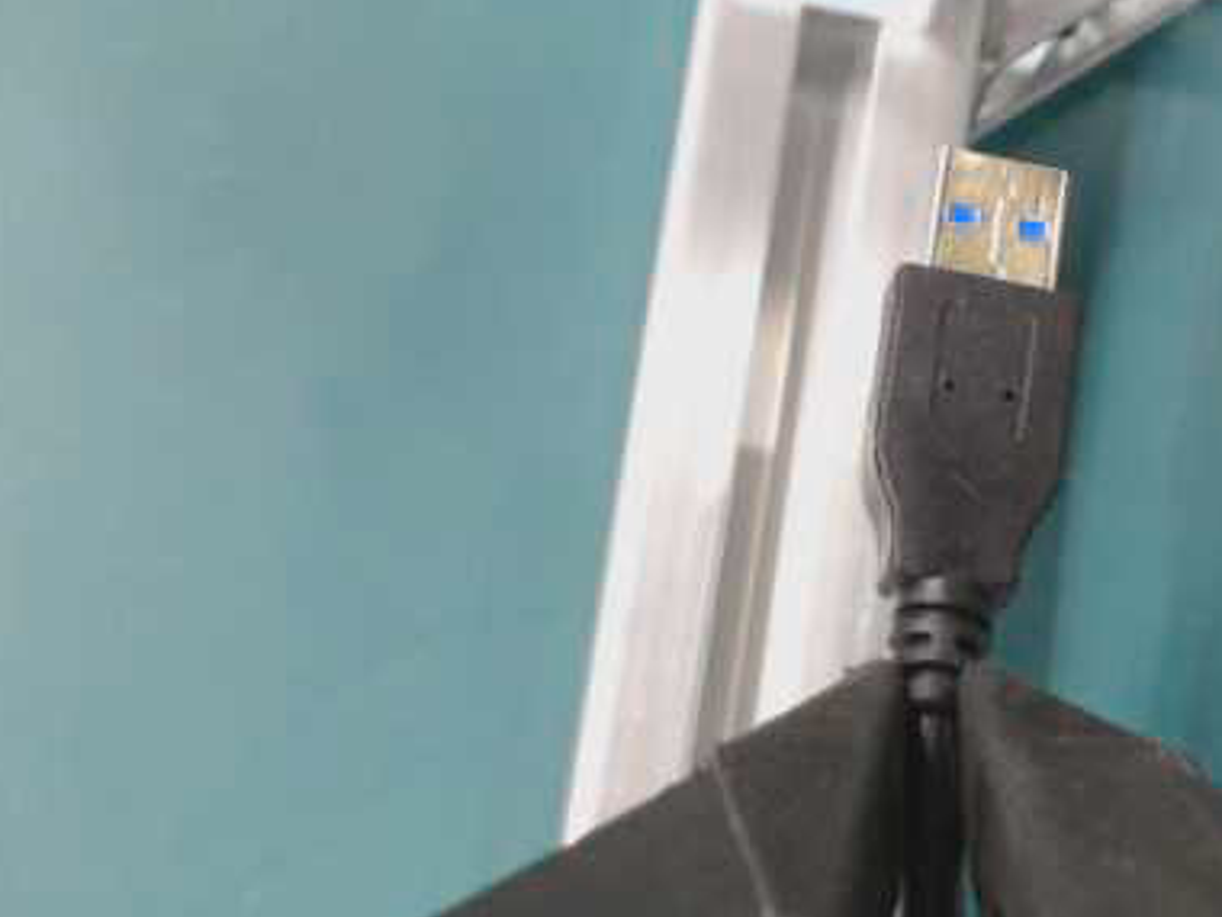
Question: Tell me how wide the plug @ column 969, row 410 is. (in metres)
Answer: 0.015 m

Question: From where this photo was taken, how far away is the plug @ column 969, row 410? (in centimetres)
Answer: 16.3 cm

